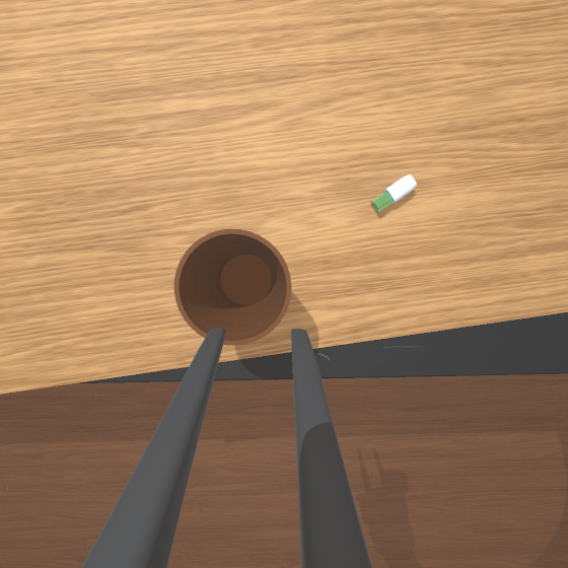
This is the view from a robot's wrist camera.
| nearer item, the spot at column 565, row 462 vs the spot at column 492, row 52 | The spot at column 492, row 52 |
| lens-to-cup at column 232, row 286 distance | 27.3cm |
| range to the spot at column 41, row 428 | 106.3cm |
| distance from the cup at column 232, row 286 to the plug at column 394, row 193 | 16.0cm |
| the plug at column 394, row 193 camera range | 26.2cm |
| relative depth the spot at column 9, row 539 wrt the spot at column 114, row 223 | 82.1cm |
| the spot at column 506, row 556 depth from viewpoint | 114.4cm |
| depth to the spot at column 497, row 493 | 112.4cm |
